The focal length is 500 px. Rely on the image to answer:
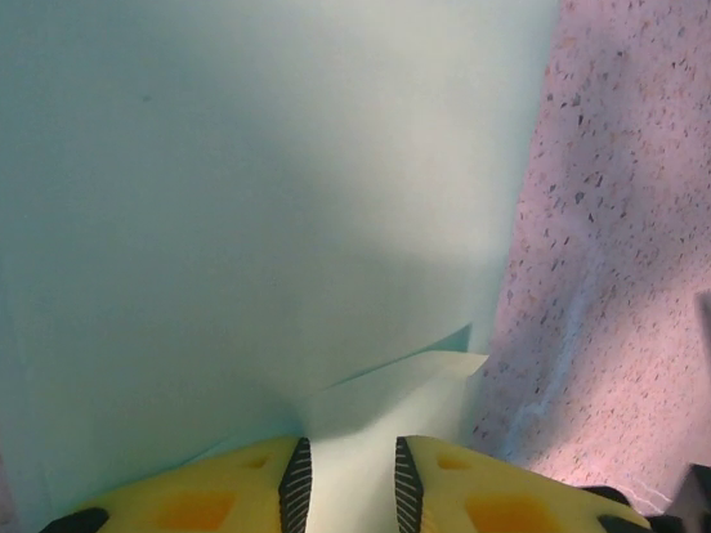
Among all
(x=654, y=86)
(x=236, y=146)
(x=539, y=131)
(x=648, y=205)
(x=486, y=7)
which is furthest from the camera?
(x=648, y=205)

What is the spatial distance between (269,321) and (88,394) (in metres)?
0.027

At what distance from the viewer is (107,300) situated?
0.061m

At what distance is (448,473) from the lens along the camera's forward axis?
0.236ft

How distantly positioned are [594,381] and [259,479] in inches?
6.16

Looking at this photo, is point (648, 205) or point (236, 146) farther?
point (648, 205)

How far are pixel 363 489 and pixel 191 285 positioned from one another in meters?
0.069

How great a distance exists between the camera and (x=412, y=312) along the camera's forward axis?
10.1 centimetres

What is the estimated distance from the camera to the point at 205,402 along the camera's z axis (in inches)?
2.95

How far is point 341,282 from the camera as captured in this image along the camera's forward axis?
0.085 meters

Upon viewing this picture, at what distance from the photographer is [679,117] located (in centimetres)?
15.6

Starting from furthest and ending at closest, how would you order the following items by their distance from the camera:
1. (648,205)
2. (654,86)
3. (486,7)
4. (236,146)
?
(648,205)
(654,86)
(486,7)
(236,146)

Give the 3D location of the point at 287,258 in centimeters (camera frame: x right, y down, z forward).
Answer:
(-1.0, -0.1, 7.6)

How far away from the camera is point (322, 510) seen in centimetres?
10.4

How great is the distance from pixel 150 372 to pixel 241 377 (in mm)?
15

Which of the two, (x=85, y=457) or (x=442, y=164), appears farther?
(x=442, y=164)

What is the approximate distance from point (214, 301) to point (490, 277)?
68 millimetres

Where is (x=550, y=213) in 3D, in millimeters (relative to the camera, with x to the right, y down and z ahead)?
(48, -13, 124)

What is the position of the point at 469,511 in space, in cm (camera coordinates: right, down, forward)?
(1.5, 3.2, 6.5)

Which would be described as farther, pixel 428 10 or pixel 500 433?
pixel 500 433

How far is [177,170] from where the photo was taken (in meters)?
0.061

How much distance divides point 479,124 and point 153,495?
0.082 metres

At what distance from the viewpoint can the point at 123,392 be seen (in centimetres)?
6.6
